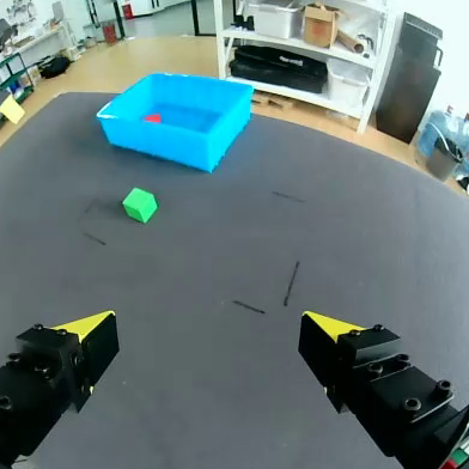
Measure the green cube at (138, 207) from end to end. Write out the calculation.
Physical span: about 4.3 cm
Edge pixels: (131, 218), (149, 191)
Span in pixels = sqrt((149 - 131)^2 + (218 - 191)^2) = 32 px
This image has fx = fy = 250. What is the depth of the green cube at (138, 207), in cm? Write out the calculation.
Depth = focal length * physical span / span in pixels = 250 * 4.3 / 32 = 33.6 cm
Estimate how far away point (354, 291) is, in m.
0.263
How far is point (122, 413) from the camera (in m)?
0.203
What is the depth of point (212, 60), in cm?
212.6
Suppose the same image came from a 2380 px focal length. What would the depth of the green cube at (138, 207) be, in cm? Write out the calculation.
Depth = focal length * physical span / span in pixels = 2380 * 4.3 / 32 = 319.8 cm
